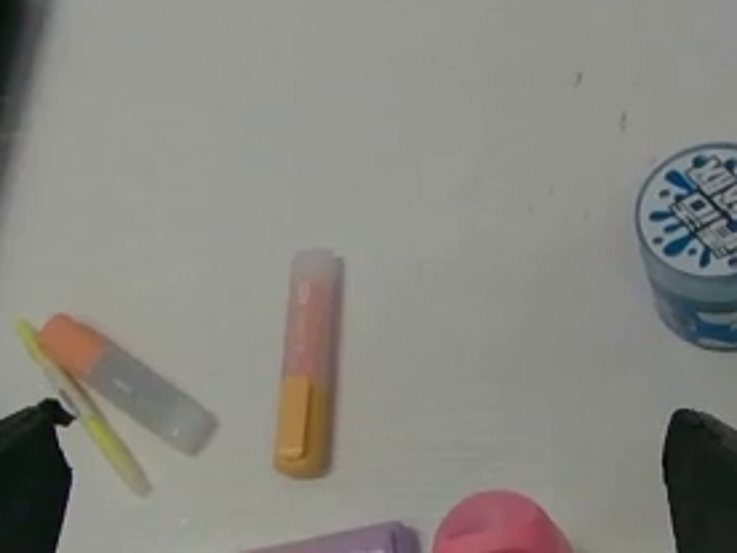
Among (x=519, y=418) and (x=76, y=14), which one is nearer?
(x=519, y=418)

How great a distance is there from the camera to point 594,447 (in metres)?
0.46

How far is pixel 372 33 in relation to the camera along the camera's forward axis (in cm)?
61.2

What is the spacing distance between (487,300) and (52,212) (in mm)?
283

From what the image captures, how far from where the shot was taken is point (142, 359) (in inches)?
22.26

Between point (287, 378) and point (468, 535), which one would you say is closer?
point (468, 535)

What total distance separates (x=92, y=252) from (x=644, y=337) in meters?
0.32

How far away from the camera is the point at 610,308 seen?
486 millimetres

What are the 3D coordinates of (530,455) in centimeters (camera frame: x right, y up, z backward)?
(7.3, -8.0, -46.8)

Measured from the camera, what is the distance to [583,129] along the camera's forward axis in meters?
0.53

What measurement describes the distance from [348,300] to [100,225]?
174mm

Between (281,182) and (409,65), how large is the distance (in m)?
0.10

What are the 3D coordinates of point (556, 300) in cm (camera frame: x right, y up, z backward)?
(9.0, -1.2, -49.6)

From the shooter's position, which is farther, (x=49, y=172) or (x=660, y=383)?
(x=49, y=172)

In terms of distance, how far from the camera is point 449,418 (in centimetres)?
48.9

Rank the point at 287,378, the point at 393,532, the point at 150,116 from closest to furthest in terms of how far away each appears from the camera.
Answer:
the point at 393,532
the point at 287,378
the point at 150,116

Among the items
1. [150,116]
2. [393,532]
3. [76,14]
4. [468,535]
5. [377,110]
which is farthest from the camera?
[76,14]

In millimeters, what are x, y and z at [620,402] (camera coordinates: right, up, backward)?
(113, -56, -464)

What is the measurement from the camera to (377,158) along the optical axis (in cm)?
57.0

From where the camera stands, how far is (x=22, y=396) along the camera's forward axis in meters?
0.58

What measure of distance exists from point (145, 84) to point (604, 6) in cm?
28.3

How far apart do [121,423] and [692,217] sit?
31.0 centimetres

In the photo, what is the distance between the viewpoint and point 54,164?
0.65 meters
